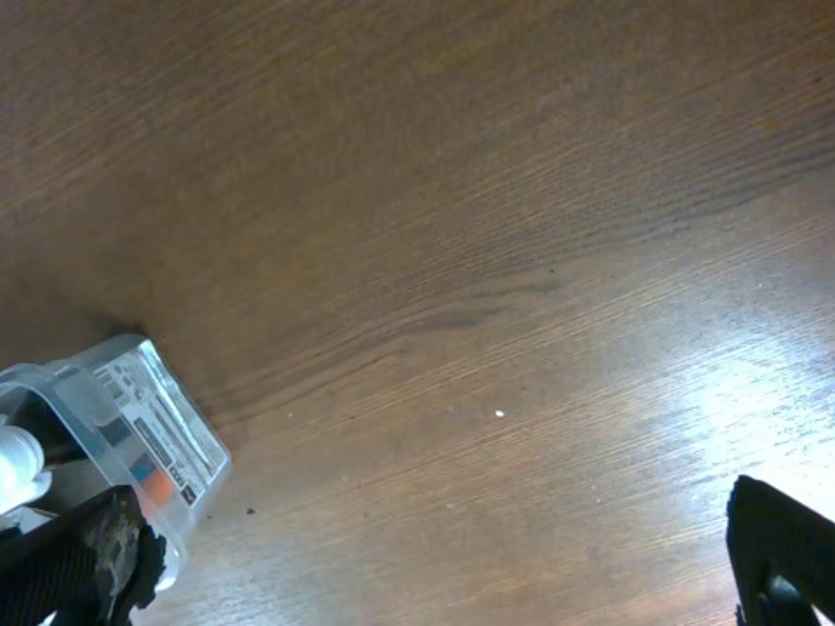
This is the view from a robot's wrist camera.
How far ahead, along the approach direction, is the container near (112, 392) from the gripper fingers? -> 6.8 inches or so.
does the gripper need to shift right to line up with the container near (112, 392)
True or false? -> false
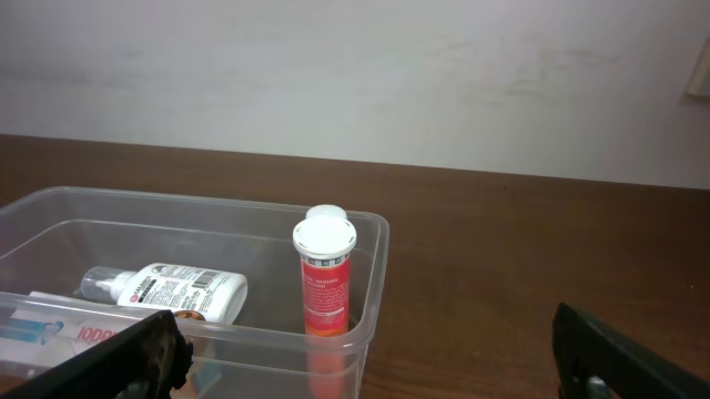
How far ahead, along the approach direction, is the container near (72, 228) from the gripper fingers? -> 9.0 inches or so.
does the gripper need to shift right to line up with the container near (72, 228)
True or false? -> false
